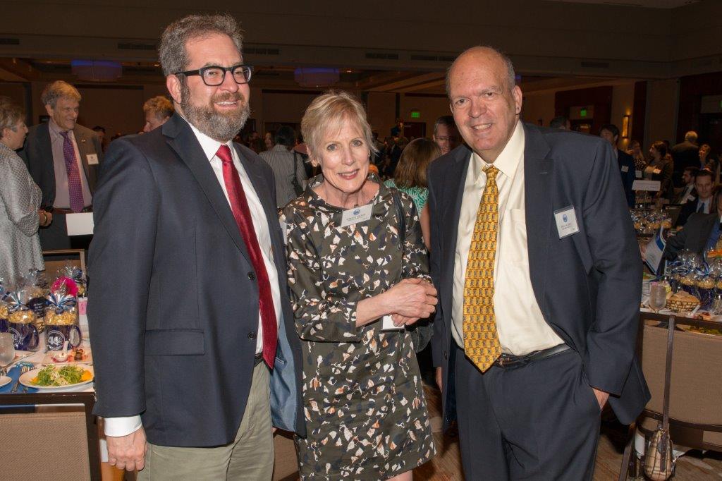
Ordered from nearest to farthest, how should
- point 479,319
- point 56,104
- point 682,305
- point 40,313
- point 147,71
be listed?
point 479,319
point 40,313
point 682,305
point 56,104
point 147,71

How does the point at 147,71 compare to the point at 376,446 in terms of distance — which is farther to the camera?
the point at 147,71

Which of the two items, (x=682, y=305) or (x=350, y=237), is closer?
(x=350, y=237)

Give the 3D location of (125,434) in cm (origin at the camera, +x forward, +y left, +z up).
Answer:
(149, 60, -50)

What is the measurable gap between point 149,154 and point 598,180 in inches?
51.9

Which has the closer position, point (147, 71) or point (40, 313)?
point (40, 313)

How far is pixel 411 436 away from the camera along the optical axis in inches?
83.2

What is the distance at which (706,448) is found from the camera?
2.60m

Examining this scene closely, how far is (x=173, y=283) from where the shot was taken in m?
1.54

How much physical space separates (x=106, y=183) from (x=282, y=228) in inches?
27.3

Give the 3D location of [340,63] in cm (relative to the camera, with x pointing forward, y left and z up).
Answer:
(1309, 47, 396)

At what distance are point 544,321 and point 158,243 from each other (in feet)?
3.90

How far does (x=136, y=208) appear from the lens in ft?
4.81

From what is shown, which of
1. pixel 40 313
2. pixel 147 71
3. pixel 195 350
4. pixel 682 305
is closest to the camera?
pixel 195 350

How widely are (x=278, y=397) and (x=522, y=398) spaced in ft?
2.64

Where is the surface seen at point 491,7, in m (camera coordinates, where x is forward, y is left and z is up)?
(13.21, -2.96, 5.27)

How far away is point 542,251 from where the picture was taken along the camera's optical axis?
1824 millimetres

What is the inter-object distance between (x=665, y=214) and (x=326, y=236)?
5.24 metres

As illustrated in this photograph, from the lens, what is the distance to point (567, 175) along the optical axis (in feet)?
6.07

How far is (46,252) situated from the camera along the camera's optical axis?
427cm

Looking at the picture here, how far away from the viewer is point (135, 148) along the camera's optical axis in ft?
4.99

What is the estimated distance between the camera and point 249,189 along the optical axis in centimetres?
188

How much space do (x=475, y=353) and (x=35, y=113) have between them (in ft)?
70.7
